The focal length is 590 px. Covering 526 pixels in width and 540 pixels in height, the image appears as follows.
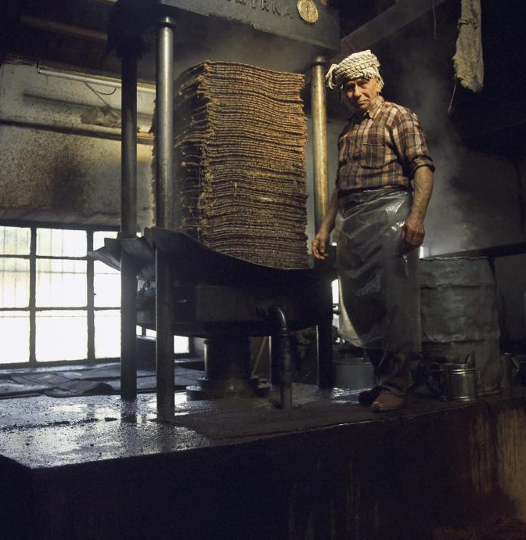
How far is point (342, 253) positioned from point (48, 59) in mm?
5141

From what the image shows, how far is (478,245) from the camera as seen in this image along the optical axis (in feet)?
33.3

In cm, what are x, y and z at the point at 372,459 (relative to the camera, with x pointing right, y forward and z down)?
(54, 291, 93)

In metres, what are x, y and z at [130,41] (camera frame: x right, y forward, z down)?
(-0.95, 4.14, -1.63)

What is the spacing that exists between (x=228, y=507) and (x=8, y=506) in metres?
0.86

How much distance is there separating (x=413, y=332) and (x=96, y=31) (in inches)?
202

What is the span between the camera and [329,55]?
13.7 feet

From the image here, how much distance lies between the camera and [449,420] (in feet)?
10.7

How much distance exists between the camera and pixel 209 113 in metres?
3.61

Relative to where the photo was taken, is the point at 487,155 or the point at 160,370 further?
the point at 487,155

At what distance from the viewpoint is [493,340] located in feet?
13.0

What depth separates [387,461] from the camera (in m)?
2.96

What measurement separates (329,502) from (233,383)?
1.29m

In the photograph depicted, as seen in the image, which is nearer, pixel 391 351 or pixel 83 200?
pixel 391 351

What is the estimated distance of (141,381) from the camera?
5.24 meters

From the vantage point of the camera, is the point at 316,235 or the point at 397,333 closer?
the point at 397,333

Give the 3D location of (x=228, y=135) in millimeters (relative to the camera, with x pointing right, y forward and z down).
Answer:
(-218, 3647, -845)

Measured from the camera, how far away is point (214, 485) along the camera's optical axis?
243cm

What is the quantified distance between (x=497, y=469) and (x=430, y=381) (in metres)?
0.64

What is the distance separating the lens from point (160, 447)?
94.6 inches

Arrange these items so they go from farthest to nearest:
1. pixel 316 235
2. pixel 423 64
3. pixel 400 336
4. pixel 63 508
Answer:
pixel 423 64, pixel 316 235, pixel 400 336, pixel 63 508

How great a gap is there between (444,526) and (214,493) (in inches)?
57.4

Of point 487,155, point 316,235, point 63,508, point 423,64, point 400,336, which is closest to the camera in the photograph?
point 63,508
